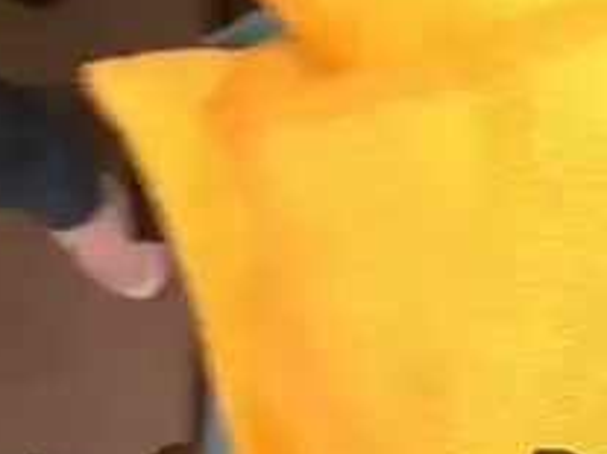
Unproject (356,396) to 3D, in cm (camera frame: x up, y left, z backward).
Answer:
(-2.9, -0.9, -15.7)

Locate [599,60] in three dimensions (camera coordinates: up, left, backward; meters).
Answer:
(0.024, -0.044, -0.143)

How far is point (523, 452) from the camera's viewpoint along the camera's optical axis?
0.15 m

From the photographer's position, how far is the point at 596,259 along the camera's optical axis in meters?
0.14

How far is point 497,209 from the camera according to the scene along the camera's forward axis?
0.15 meters

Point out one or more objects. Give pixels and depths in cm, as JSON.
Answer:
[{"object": "yellow towel", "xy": [576, 285], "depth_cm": 14.4}]

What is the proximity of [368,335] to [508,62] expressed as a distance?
48 millimetres

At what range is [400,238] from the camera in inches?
5.99

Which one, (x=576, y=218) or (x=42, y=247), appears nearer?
(x=576, y=218)

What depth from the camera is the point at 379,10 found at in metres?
0.15

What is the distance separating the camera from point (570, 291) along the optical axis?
0.475 feet

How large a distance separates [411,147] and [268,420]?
2.36 inches

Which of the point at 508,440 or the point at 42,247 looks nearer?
the point at 508,440

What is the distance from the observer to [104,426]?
3.733 feet

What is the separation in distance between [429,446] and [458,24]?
67 mm

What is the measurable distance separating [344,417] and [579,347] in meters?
0.04

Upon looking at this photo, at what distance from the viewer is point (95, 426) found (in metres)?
1.14
